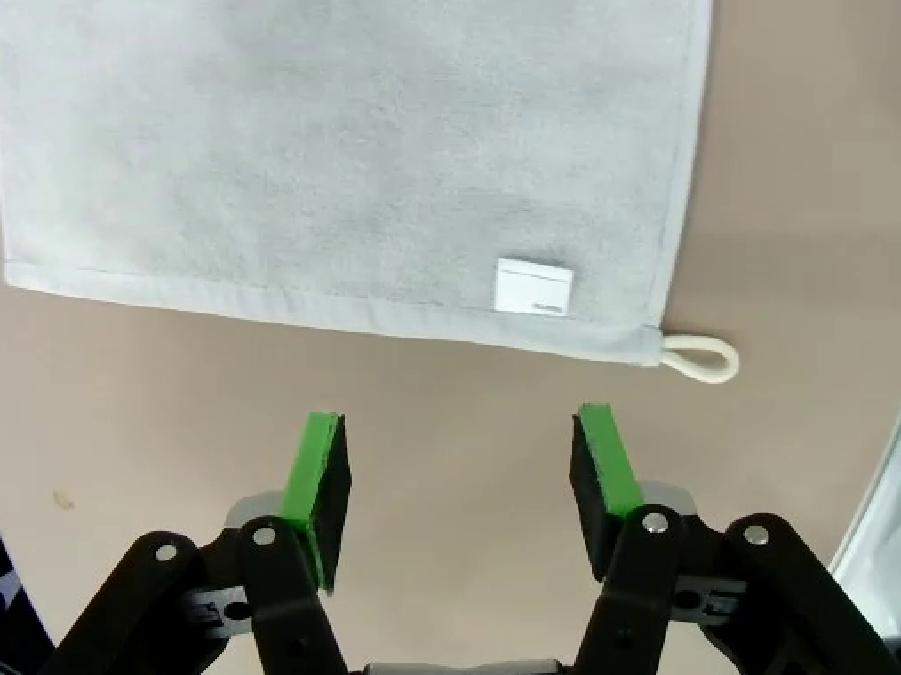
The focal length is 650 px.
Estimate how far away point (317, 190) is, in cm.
27.2
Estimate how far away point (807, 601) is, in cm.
8.0
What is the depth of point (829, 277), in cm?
25.1
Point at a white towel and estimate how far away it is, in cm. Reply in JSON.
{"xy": [317, 73], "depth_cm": 25.6}
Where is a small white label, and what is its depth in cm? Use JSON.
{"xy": [526, 286], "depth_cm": 27.3}
